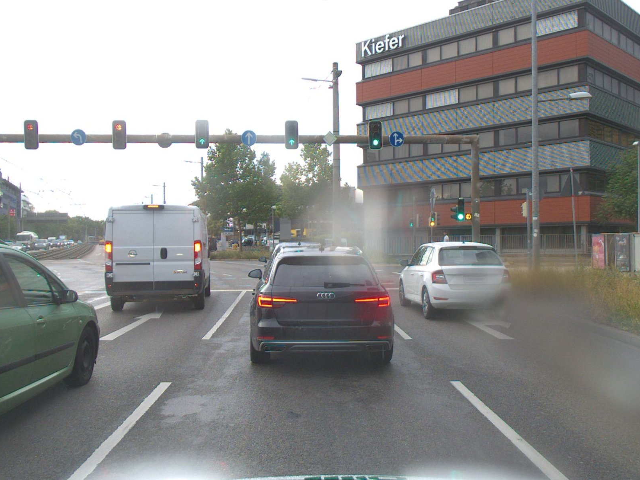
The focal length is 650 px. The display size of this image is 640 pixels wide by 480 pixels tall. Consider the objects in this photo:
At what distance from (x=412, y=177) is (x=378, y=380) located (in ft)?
176

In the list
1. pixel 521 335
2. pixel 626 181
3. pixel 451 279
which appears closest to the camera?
pixel 521 335

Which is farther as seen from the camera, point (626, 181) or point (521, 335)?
point (626, 181)

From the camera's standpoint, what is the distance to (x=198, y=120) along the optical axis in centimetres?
2454

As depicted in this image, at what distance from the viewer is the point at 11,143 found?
2428cm

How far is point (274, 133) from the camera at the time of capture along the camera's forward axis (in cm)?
2511

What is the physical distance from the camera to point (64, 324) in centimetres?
601

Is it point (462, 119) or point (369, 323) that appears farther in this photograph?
point (462, 119)

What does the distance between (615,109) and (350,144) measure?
36.3 meters

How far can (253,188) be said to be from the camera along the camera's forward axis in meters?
56.4

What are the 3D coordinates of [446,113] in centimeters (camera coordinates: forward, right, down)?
(5730, 1120, -1075)

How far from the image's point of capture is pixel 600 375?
7389mm

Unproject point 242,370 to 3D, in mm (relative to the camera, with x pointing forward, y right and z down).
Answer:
(7334, -883, 1406)

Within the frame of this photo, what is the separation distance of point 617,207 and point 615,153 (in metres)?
8.90

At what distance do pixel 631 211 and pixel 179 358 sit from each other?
43851mm

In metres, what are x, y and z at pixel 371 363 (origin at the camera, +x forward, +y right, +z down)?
(7.86, 0.63, 1.43)

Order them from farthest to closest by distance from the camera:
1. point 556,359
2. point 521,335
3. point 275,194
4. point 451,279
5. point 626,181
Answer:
point 275,194
point 626,181
point 451,279
point 521,335
point 556,359

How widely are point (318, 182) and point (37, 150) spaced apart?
2585 centimetres

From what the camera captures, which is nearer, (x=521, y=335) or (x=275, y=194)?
(x=521, y=335)

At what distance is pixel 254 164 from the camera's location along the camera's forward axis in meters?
57.6

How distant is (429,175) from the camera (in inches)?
2305

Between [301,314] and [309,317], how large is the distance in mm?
115

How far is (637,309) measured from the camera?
35.5 feet
